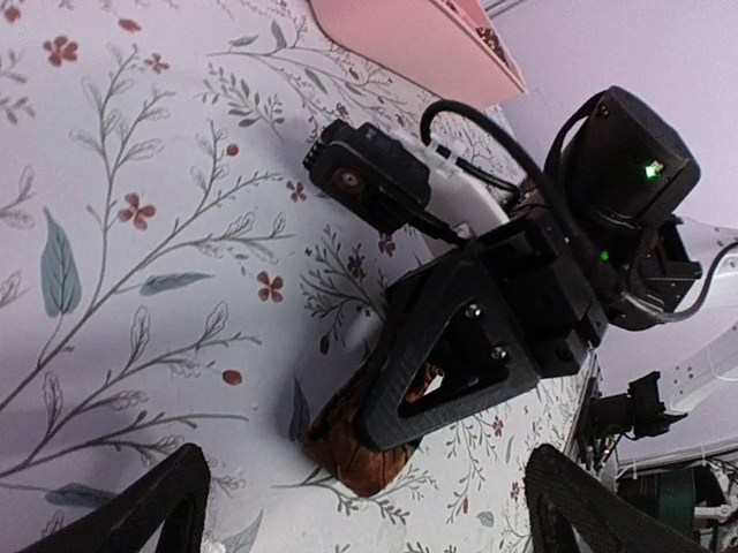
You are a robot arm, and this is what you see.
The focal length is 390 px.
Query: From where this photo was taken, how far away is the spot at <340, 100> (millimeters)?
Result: About 246 millimeters
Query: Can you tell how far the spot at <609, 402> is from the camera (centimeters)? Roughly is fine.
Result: About 49 centimeters
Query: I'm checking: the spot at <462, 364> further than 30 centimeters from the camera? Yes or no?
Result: No
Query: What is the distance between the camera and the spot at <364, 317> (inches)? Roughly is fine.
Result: About 8 inches
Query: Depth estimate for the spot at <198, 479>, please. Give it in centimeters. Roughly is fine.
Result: About 9 centimeters
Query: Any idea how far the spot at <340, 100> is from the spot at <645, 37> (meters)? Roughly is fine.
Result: About 0.72 meters
